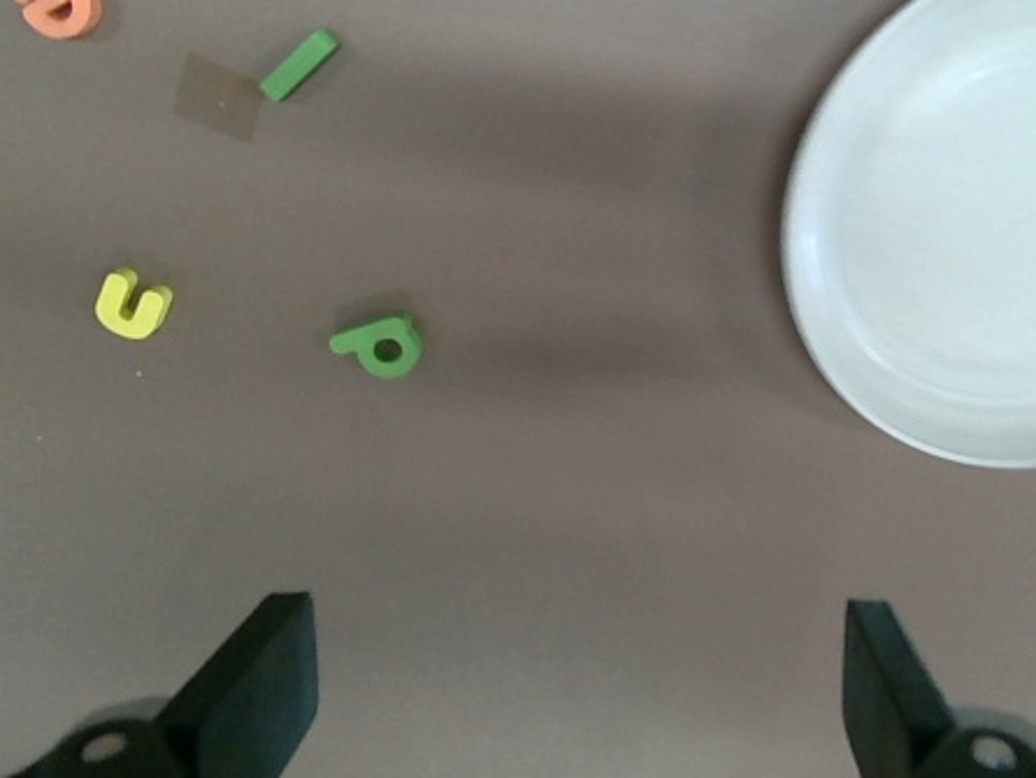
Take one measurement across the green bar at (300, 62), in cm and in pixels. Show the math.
Real span ≈ 3.3 cm
Edge pixels: (268, 96), (330, 33)
Span in pixels = √((330 - 268)² + (96 - 33)²) = 88 px
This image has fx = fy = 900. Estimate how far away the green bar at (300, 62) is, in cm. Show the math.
Distance from the camera = focal length · real span / span in pixels = 900 · 3.3 / 88 = 33.8 cm
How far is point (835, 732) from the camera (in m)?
0.43
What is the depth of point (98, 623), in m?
0.41
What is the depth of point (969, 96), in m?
0.33
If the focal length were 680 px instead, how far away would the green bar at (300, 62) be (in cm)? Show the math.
Distance from the camera = focal length · real span / span in pixels = 680 · 3.3 / 88 = 25.5 cm
